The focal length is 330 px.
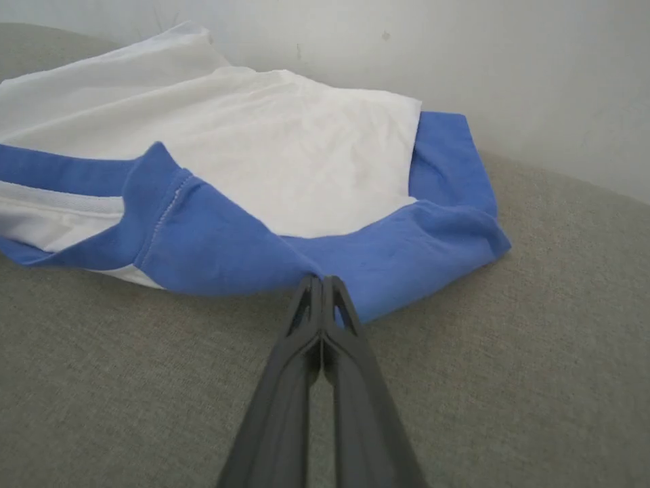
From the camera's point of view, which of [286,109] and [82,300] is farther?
[286,109]

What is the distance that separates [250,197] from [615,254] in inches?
11.18

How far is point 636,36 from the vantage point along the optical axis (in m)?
0.315

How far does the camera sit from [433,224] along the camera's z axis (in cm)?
19.9

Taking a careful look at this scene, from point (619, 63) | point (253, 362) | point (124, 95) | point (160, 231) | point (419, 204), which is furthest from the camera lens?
point (619, 63)

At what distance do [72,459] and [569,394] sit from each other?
25.1 cm

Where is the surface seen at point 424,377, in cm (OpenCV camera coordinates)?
(5.3, 7.1, 17.7)

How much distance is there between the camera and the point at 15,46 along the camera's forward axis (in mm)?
401

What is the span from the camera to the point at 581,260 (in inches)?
9.74

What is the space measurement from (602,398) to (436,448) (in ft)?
0.344

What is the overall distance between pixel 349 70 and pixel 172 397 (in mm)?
452

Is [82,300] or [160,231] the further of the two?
[82,300]

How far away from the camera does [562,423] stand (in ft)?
0.560

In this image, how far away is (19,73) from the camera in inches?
13.59

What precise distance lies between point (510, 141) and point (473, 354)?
1.187ft

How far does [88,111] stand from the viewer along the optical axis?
0.823ft

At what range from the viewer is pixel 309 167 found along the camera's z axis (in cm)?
25.1

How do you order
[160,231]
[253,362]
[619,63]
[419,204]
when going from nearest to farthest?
[160,231]
[253,362]
[419,204]
[619,63]

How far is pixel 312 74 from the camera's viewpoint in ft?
1.619

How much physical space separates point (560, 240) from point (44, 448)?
345 mm

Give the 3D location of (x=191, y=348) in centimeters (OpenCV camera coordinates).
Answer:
(-7.1, 5.5, 17.6)

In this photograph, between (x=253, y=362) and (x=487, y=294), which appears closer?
(x=253, y=362)

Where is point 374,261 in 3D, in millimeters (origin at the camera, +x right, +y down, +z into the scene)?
(24, 9, 167)
